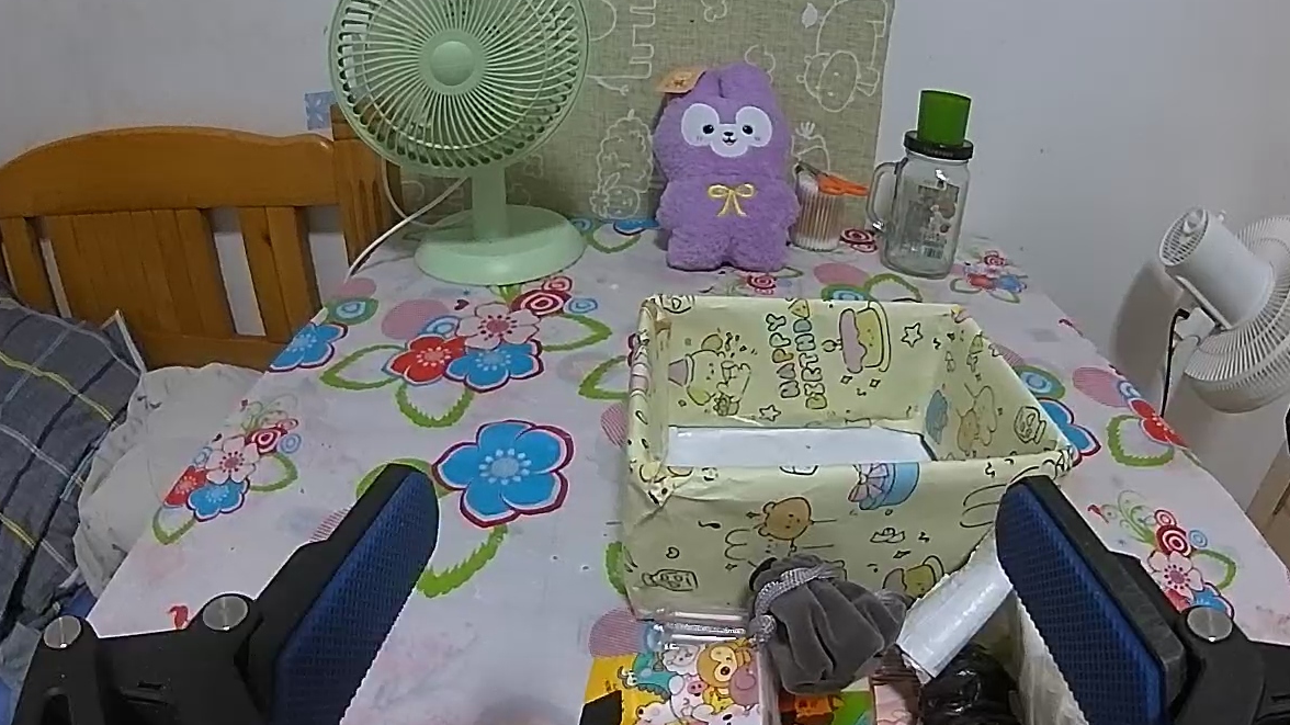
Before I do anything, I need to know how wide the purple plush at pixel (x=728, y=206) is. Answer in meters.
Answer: Roughly 0.126 m.
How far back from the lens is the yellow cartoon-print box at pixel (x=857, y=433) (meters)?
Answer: Roughly 0.411 m.
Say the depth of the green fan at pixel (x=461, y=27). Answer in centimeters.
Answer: Roughly 46.3 cm.
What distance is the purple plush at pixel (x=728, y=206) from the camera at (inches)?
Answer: Roughly 24.8 in.
